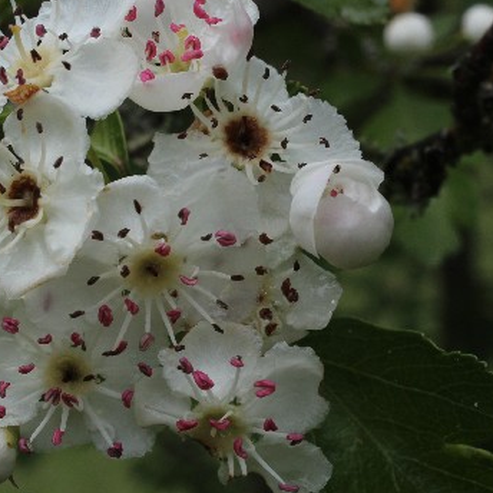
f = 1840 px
**Question:** Quick question, how long is the white hawthorn flower at pixel column 159, row 260? (Unit: centimeters) Round it. Reply in plain English.
**Answer:** Around 2 centimeters, longest side.

